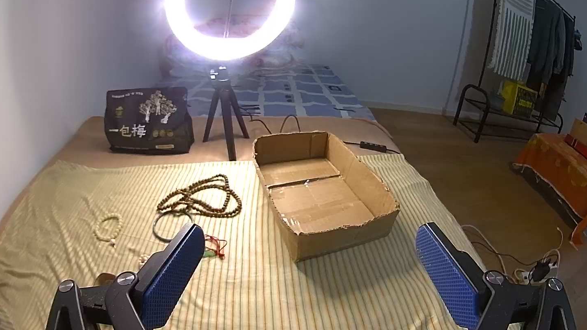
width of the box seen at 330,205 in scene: 17.6 cm
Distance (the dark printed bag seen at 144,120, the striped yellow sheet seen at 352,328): 57.2 cm
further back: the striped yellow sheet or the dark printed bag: The dark printed bag
